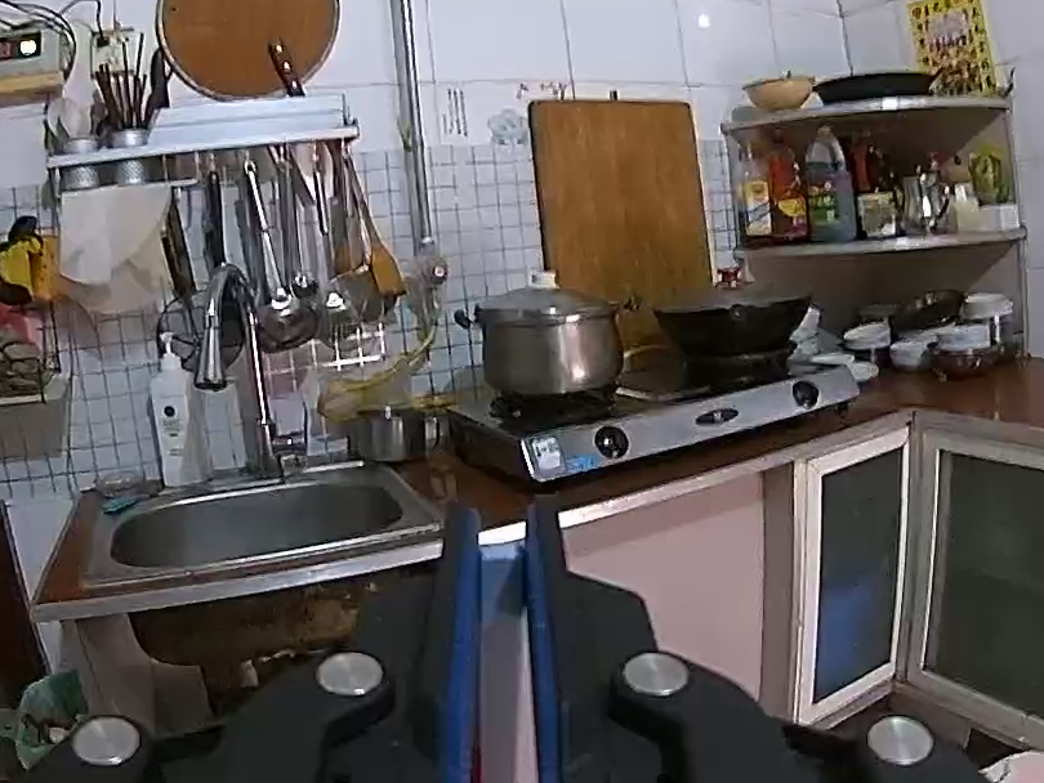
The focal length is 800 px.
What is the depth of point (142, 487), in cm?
135.8
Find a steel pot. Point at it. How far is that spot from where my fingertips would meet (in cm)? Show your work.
Where the fingertips would meet: pixel (503, 532), depth ≈ 12.9 cm
Steel pot: pixel (547, 343), depth ≈ 130.6 cm
Ahead = object depth - fingertip depth = 130.6 - 12.9 = 117.7 cm
Right of the fingertips ≈ 8.2 cm
Down from the fingertips ≈ 1.2 cm
Straight-line distance = √(ahead² + right² + down²) = √(117.7² + 8.2² + 1.2²) = 118.0 cm
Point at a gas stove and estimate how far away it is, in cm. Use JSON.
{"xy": [661, 406], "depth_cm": 132.4}
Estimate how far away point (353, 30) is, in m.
1.559
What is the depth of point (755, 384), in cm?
140.1
